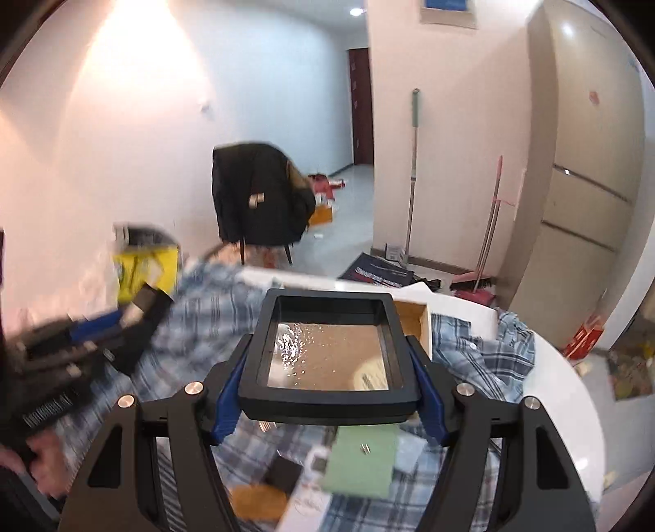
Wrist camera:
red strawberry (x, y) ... Can't see any red strawberry
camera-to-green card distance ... 8.4 inches
